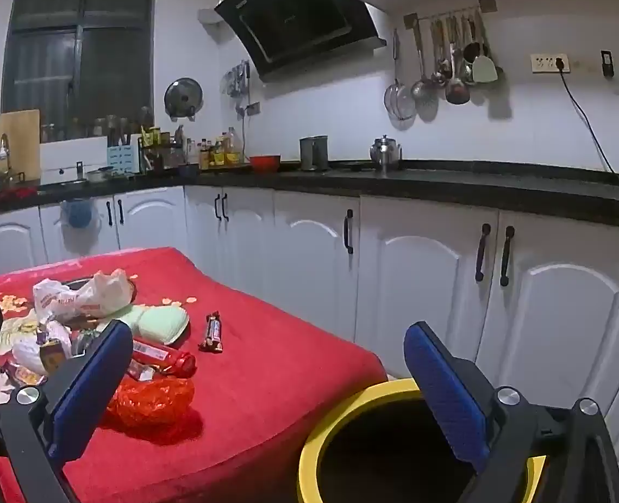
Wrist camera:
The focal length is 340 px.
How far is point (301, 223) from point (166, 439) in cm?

I'd say 90.8 cm.

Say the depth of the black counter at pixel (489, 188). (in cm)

Estimated at 61.3 cm.

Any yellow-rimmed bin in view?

yes

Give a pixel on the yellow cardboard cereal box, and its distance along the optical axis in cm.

I don't see the yellow cardboard cereal box anywhere in the frame.

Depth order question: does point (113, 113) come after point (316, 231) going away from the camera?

yes

